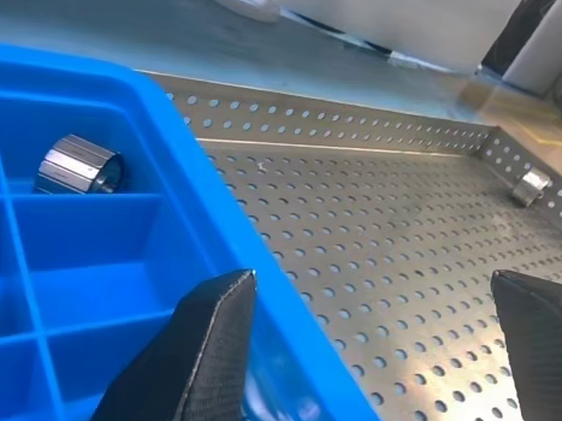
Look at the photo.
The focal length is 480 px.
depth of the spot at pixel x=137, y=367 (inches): 2.9
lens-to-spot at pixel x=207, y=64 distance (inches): 16.2
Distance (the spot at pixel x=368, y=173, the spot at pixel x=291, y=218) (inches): 4.7
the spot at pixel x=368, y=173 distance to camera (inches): 14.7
